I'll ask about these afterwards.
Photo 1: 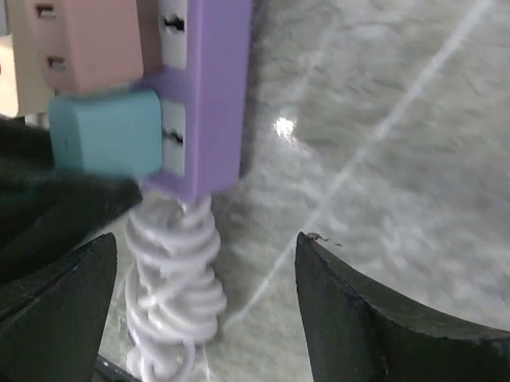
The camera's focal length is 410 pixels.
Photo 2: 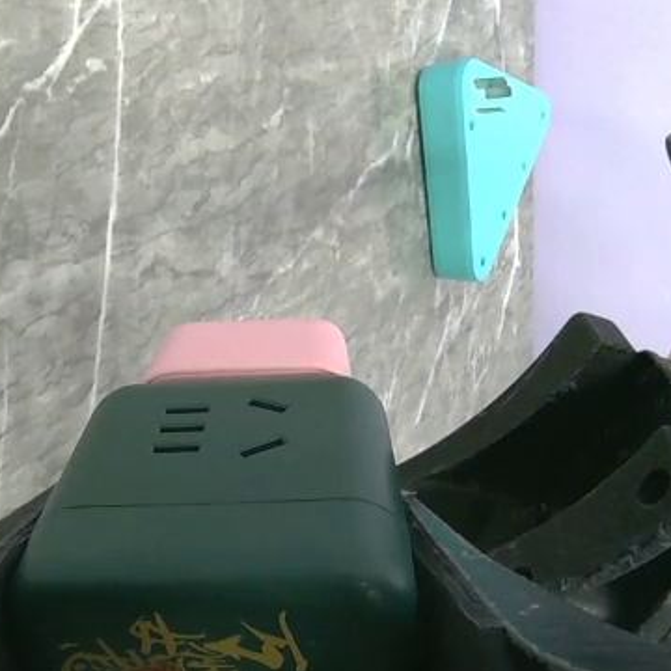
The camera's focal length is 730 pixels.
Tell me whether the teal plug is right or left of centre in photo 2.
right

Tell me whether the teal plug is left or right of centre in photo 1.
left

